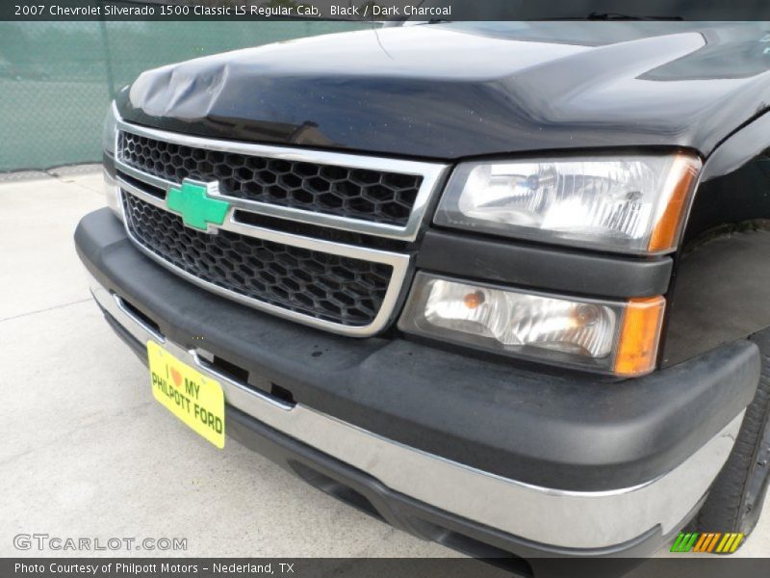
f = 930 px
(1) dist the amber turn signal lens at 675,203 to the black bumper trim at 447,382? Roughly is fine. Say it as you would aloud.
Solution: fifty-six centimetres
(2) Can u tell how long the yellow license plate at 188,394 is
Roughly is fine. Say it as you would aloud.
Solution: thirty-three centimetres
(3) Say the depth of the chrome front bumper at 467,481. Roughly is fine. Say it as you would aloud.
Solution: one hundred eighty centimetres
